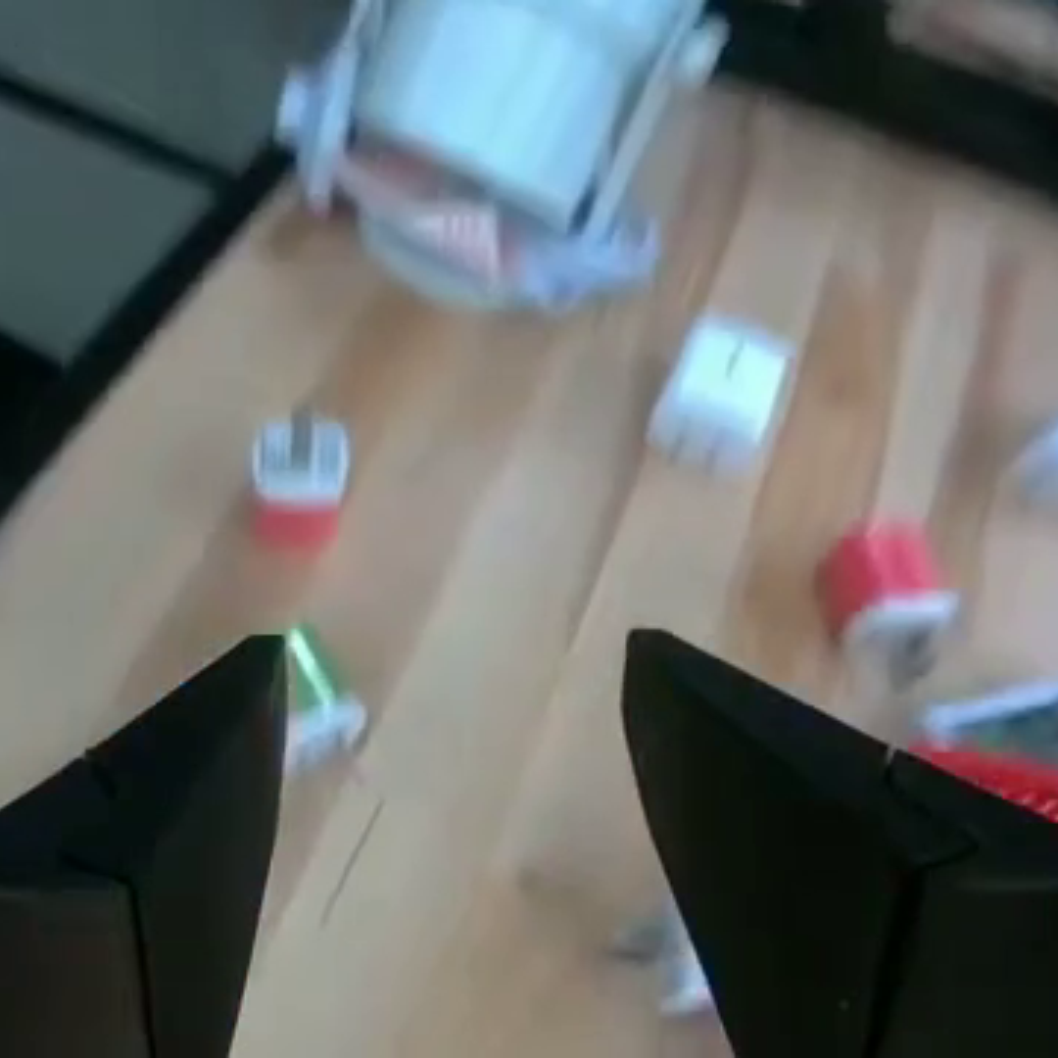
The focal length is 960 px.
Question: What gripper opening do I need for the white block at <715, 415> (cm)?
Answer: About 3.9 centimetres, judging by the image.

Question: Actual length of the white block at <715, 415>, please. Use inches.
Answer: I'd say 2.2 inches.

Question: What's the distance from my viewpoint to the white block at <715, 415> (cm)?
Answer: Maybe 34.7 centimetres.

